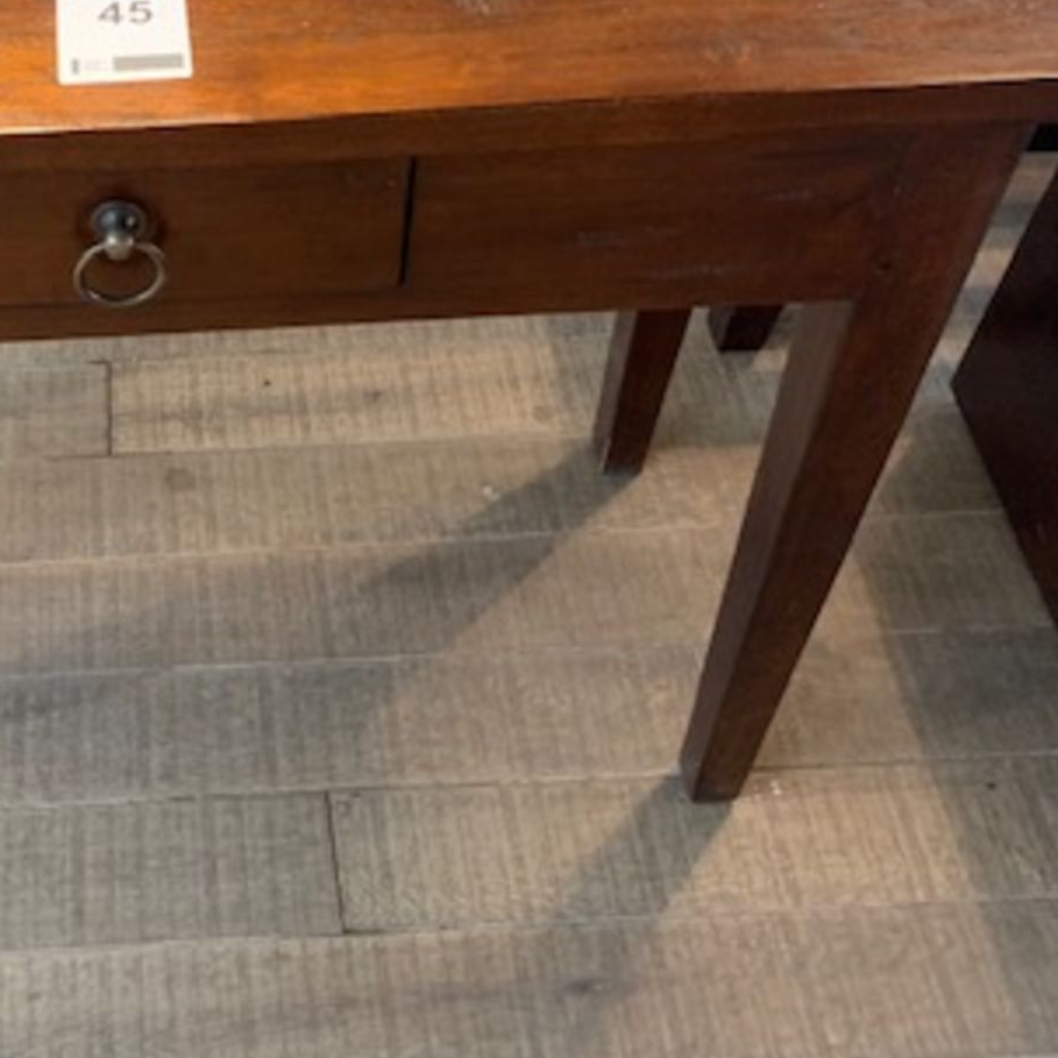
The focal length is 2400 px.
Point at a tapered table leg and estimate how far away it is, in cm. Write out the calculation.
Location: (836, 447)
Endpoints: (689, 789), (964, 139)
Span in pixels = √((964 - 689)² + (789 - 139)²) = 706 px
True span ≈ 47.1 cm
Depth = focal length × true span / span in pixels = 2400 × 47.1 / 706 = 160.1 cm
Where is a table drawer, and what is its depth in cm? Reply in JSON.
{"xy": [143, 219], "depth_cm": 140.6}
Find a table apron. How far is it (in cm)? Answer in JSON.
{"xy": [45, 207], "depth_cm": 140.2}
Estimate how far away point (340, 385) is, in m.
2.282
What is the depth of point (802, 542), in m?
1.673
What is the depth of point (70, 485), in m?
2.200
